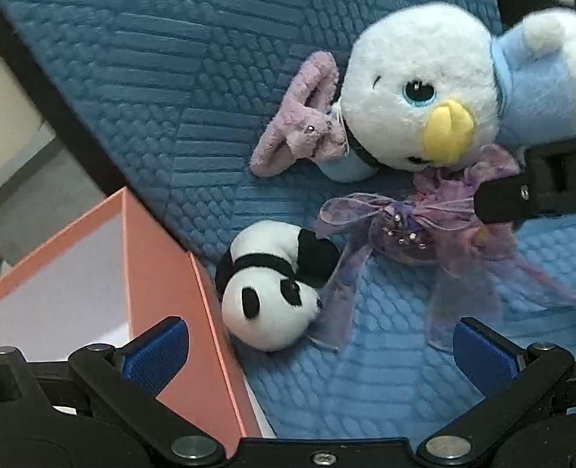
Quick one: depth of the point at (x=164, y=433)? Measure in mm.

67 millimeters

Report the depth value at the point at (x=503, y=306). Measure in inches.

10.8 inches

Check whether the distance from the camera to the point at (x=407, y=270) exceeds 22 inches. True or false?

False

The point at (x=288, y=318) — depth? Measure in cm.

29.2 centimeters

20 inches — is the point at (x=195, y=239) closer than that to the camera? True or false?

True

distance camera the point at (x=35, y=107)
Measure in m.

0.278 meters

